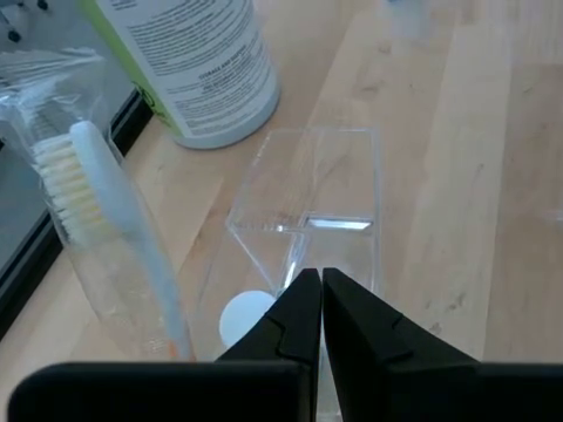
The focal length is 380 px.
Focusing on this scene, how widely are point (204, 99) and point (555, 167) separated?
0.758ft

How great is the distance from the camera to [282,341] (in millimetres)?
64

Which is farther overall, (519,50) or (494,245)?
(519,50)

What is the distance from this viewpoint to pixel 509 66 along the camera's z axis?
0.282 meters

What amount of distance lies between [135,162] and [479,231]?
0.275 meters

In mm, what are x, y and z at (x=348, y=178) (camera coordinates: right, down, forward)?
(47, -22, 265)

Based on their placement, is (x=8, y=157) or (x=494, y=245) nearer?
(x=494, y=245)

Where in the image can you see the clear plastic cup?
(309, 223)

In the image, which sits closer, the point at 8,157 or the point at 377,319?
the point at 377,319

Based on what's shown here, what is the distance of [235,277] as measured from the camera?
247mm

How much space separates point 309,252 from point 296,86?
16.4cm

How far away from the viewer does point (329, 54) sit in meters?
0.346

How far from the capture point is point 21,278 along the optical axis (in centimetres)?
28.3

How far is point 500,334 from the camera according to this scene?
188 millimetres

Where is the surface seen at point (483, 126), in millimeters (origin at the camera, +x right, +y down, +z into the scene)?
(138, -58, 259)

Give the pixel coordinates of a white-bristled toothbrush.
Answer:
[113,223]

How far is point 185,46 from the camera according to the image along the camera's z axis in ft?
0.783

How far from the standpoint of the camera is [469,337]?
0.191m

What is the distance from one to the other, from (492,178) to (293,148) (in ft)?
0.453
